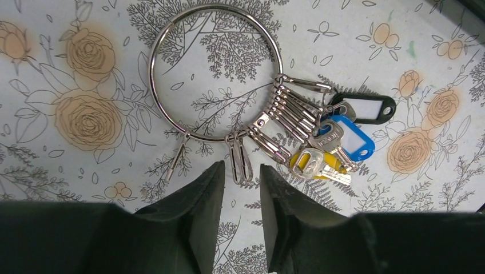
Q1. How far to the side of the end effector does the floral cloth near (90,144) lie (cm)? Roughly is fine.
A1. Roughly 10 centimetres left for the floral cloth near (90,144).

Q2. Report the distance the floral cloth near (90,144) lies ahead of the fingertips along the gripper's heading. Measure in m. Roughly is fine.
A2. Close to 0.02 metres.

